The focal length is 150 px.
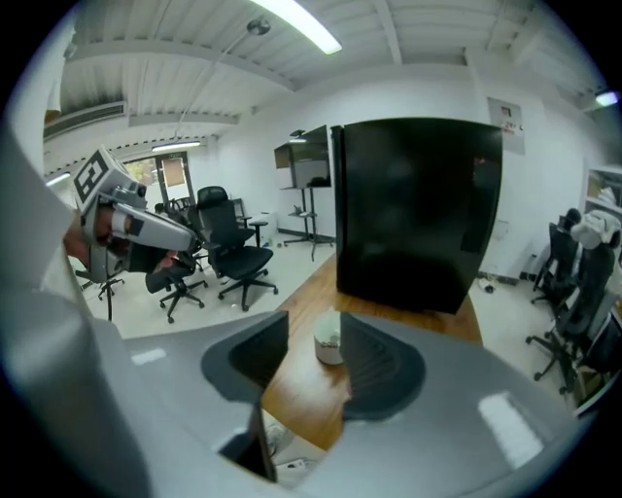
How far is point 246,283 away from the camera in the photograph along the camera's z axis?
1434 mm

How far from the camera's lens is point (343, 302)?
1.420 feet

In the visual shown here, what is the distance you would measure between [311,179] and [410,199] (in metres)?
1.649

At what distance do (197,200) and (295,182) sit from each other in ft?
4.281

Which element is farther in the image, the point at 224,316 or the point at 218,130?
the point at 218,130

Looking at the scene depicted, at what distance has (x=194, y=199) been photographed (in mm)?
3815

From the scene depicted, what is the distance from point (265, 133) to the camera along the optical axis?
244.0 cm

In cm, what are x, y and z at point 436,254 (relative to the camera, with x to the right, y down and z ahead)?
(28.0, 2.4, 27.1)

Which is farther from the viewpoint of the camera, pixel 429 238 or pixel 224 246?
pixel 224 246

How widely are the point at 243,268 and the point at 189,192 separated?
4532mm

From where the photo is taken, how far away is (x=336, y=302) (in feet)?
1.427

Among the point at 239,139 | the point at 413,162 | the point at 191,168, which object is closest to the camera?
the point at 413,162

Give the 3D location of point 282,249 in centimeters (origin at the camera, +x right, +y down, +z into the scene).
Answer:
(-51.0, 9.4, 242.6)

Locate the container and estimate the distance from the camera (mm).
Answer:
(328, 343), 230 mm

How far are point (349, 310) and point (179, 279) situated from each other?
1.687 metres

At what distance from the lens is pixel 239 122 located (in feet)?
8.898

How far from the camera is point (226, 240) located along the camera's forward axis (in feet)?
4.628

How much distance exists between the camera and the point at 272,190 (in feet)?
9.445
